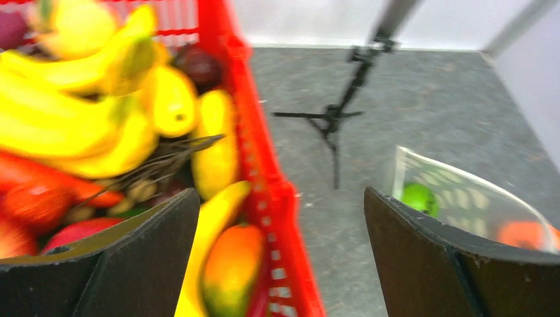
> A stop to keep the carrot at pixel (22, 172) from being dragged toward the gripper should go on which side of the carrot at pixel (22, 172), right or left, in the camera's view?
Right
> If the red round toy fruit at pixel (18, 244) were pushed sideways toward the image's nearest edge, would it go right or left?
Left
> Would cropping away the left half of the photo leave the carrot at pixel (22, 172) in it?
No
